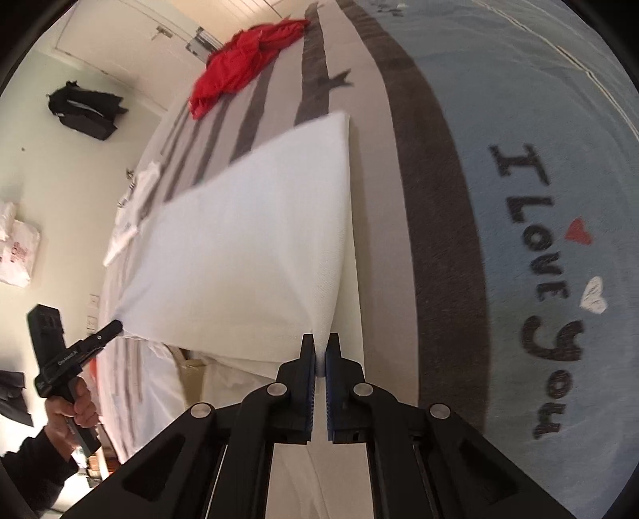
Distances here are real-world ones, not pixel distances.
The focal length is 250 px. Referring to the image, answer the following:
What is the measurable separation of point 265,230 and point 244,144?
0.560ft

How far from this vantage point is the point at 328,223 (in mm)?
155

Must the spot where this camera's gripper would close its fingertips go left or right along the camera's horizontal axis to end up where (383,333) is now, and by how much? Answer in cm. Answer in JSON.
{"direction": "right", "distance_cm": 3.5}

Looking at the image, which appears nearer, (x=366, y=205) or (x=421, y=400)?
(x=421, y=400)

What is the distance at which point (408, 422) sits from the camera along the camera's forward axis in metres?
0.065

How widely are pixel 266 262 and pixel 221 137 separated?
0.946ft

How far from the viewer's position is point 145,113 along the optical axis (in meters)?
1.616

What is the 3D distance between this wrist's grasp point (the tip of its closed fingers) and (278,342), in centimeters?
3.4

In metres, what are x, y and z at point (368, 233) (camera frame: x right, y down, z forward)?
(0.031, -0.029, 0.155)

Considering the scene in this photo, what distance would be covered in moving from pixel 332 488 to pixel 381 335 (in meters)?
0.114

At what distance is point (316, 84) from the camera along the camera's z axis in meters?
0.235

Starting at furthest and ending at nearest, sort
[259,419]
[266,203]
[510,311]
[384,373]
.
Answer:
[266,203] → [384,373] → [510,311] → [259,419]

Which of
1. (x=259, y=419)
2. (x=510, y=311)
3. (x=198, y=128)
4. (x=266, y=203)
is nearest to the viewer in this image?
(x=259, y=419)

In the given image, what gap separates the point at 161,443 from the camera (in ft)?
0.155

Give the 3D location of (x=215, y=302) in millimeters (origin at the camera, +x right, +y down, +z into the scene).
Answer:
(-86, 20, 189)

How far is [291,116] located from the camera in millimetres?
237

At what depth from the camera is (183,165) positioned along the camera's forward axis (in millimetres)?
383

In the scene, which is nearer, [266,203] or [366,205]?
[366,205]

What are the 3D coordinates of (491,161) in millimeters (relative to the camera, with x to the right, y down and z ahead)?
(112, -77, 119)

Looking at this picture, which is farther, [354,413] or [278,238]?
[278,238]

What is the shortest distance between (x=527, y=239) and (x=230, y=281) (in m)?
0.207

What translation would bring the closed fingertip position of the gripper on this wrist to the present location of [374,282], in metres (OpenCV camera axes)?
(0.032, -0.034, 0.017)

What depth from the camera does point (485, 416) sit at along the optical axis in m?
0.098

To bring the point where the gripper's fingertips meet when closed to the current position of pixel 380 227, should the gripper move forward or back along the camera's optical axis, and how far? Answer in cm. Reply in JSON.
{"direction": "forward", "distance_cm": 2.3}

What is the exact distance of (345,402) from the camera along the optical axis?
76 mm

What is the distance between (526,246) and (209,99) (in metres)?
0.604

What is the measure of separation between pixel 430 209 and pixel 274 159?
14.2cm
